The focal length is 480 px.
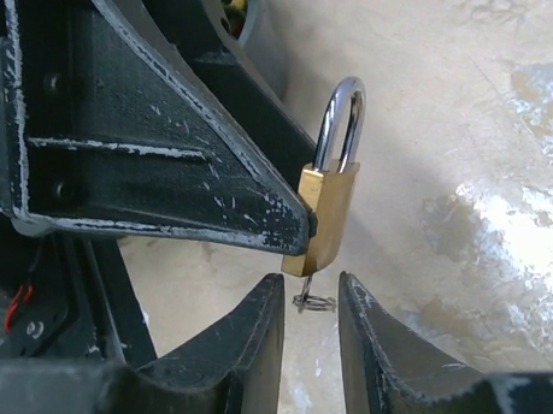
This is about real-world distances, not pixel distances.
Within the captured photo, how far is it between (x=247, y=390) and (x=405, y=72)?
24.6 cm

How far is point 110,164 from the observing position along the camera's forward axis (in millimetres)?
142

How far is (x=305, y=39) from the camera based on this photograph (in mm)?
356

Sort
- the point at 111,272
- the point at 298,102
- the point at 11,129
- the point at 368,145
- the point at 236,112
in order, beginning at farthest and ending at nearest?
the point at 111,272 → the point at 298,102 → the point at 368,145 → the point at 236,112 → the point at 11,129

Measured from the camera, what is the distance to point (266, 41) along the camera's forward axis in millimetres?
303

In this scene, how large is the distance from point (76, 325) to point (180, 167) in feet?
0.920

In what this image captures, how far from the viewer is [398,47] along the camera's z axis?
0.967ft

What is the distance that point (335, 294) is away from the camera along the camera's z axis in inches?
9.68

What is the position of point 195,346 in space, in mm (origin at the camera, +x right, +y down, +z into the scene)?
(-15, 26, 89)

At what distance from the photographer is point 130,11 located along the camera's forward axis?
12.5 cm

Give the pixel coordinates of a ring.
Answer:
[311,299]

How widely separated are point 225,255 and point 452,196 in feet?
0.486

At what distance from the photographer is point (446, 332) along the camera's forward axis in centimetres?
20.2

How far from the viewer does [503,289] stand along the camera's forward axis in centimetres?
19.5

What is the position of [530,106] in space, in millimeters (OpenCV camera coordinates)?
(124, -49, 223)

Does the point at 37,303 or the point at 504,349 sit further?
the point at 37,303

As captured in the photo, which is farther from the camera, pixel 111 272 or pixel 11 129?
pixel 111 272

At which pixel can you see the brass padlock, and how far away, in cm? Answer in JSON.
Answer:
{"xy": [325, 212], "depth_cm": 13.2}

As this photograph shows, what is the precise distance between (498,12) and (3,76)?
24.7 cm
